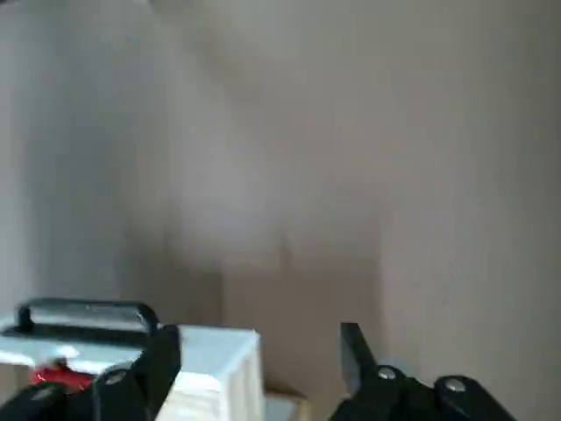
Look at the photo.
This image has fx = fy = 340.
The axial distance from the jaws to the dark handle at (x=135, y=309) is 6 in.
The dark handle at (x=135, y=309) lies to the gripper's left.
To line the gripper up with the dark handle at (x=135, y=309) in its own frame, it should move 5 in to the left and 2 in down.
